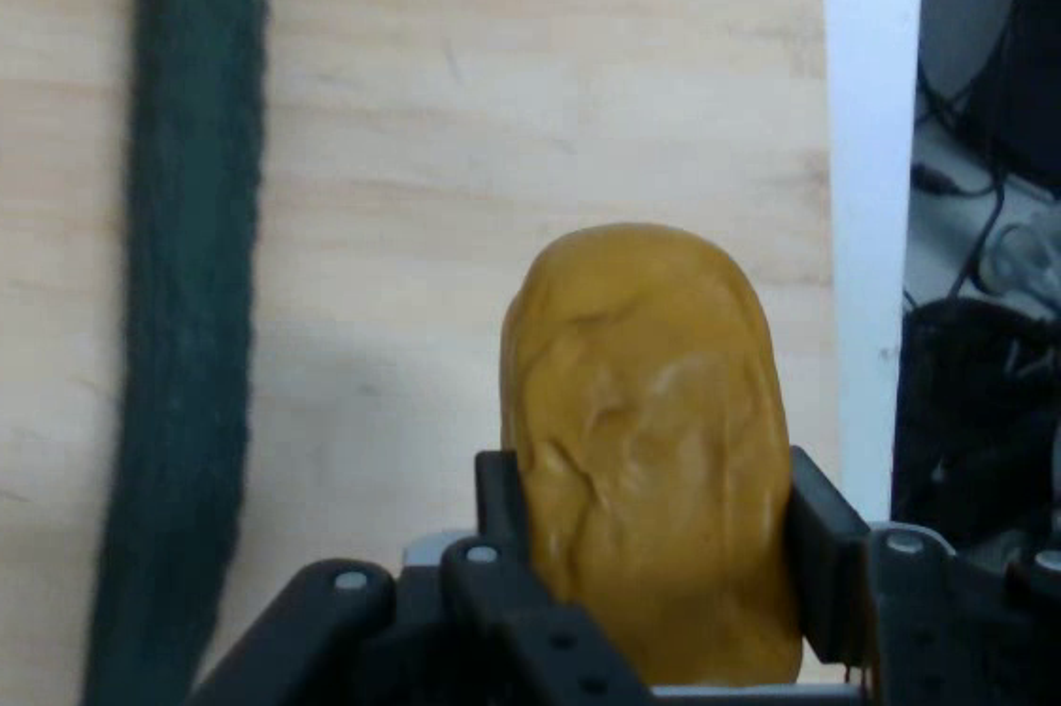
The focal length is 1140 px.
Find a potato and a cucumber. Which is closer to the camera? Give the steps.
Potato: at (650, 459), depth ≈ 17.5 cm
Cucumber: at (184, 363), depth ≈ 30.7 cm
Compare the depths: 17.5 < 30.7
Closer: potato
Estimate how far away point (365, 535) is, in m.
0.324
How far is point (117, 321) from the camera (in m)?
0.335
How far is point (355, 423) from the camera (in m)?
0.332
